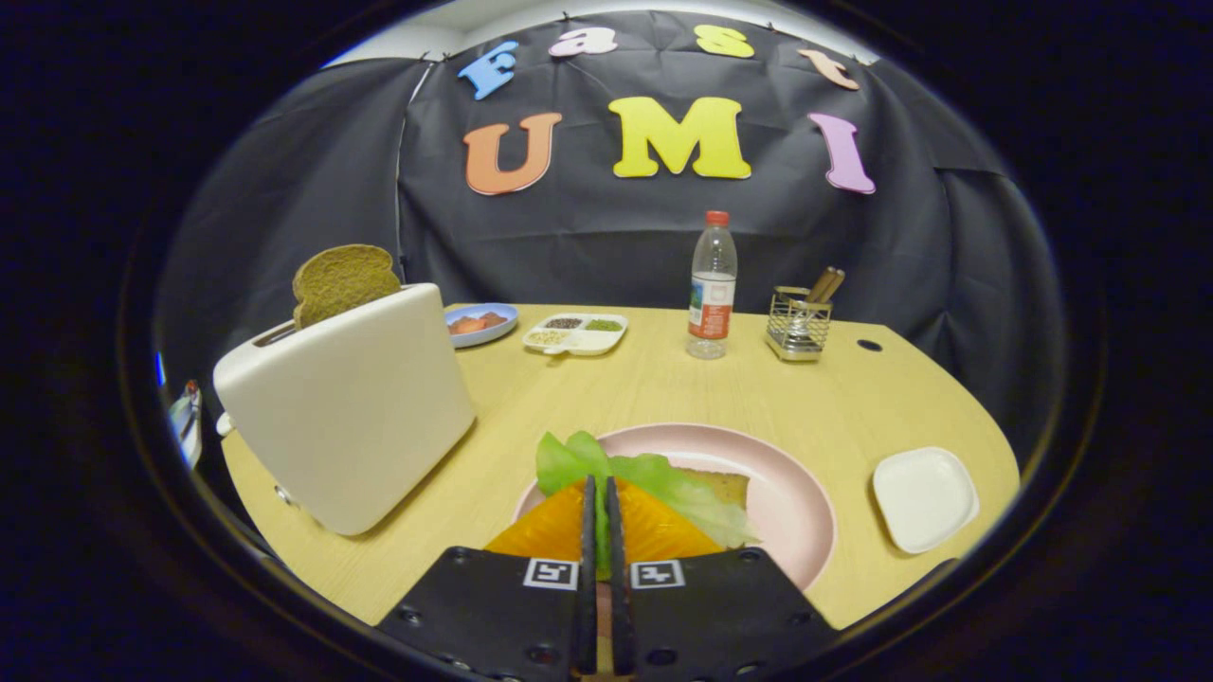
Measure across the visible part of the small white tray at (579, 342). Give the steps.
Real size ≈ 16.9 cm
Edge pixels: (525, 333), (623, 333)
Size in pixels = 623 - 525 = 98 px
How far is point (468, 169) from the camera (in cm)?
68.9
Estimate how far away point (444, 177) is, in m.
0.689
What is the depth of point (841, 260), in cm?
62.6
